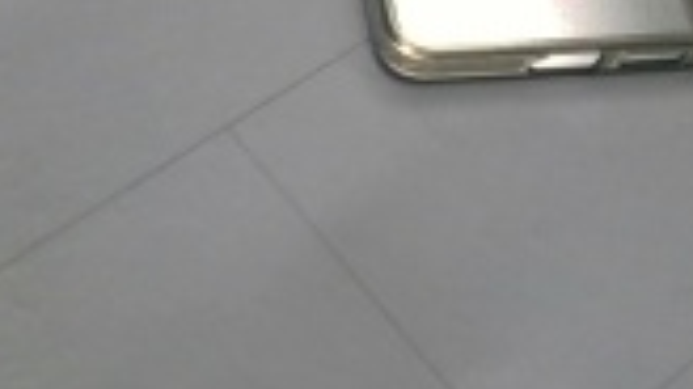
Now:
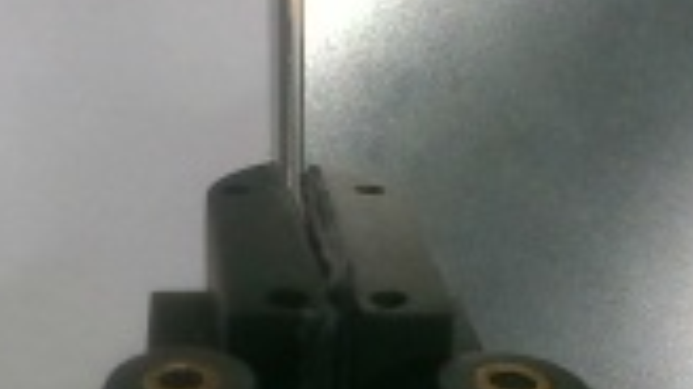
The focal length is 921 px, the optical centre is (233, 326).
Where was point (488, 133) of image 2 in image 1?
out of view
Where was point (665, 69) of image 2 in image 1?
out of view
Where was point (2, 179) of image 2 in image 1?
out of view
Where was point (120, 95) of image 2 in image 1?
out of view
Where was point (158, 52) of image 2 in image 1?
out of view
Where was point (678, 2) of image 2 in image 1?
out of view
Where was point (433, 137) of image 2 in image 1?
out of view
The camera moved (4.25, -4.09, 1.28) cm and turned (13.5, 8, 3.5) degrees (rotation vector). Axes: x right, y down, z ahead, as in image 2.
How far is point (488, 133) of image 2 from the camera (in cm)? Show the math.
Match in image 1: out of view, so can't triangulate
Depth by eye ≈ 15.3 cm
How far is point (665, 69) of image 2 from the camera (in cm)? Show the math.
Match in image 1: out of view, so can't triangulate
Depth by eye ≈ 16.0 cm
